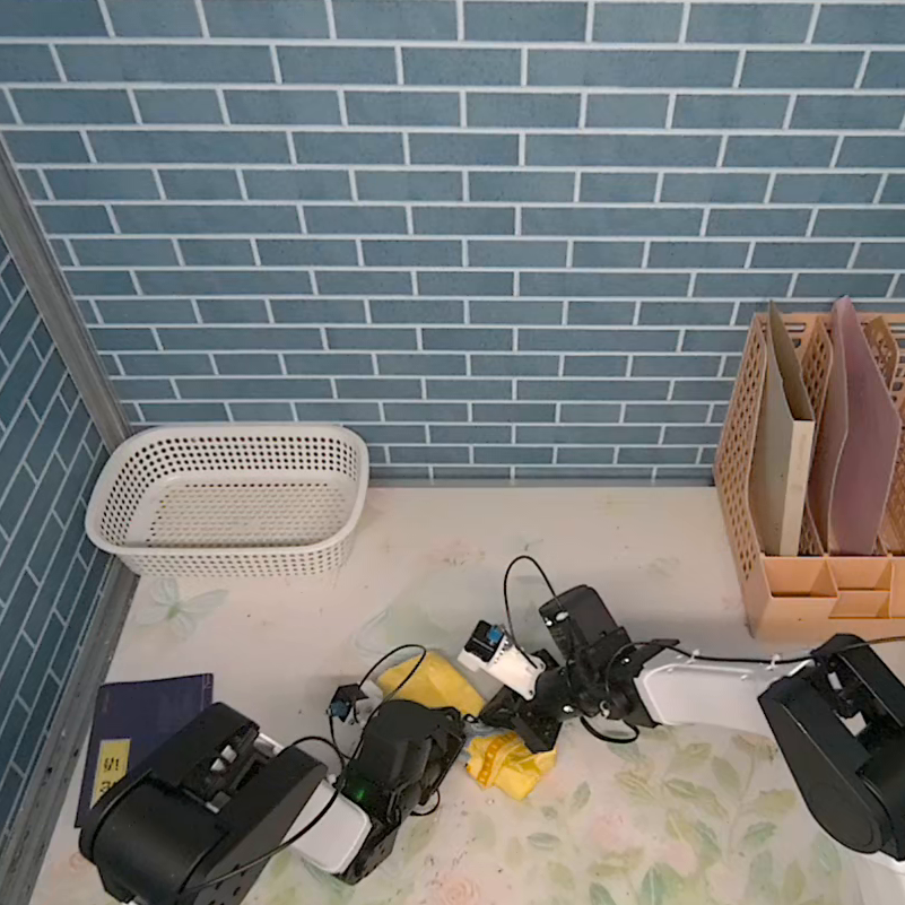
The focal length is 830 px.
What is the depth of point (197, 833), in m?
0.495
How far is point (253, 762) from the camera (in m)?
0.567
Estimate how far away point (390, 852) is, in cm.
76.9
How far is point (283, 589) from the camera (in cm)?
111.1
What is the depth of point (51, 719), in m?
1.034
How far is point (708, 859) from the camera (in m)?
0.885
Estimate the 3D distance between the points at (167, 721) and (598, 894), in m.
0.530
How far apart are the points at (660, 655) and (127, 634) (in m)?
0.698
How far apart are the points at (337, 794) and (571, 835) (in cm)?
34.5
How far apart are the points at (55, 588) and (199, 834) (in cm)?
68.3
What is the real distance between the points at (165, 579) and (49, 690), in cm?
19.3
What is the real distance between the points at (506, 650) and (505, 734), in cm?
11.7
